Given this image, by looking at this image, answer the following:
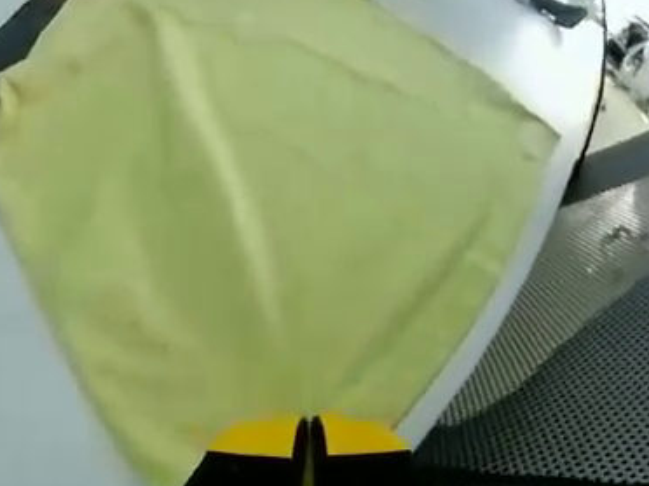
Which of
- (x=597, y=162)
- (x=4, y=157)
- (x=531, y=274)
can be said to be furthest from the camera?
(x=597, y=162)

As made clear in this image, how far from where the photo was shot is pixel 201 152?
16.0cm

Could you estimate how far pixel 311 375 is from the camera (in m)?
0.126

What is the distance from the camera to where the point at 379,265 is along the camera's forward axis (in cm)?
15.6

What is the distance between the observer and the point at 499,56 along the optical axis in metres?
0.334

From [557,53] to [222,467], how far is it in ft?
2.173

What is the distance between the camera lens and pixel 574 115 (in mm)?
326

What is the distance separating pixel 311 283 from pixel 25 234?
12.5 cm

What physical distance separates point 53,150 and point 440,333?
199 mm

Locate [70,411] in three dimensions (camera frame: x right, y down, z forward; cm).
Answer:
(-8.7, 5.9, 9.6)

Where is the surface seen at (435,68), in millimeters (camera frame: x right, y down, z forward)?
(90, -138, 262)

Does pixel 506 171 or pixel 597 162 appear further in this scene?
pixel 597 162

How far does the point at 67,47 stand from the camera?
0.175 m

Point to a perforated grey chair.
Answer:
(635, 411)

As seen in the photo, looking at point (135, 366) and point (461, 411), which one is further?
point (461, 411)

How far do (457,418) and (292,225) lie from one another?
4.29 inches

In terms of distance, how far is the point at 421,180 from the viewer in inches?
7.47

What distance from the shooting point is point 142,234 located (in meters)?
0.133
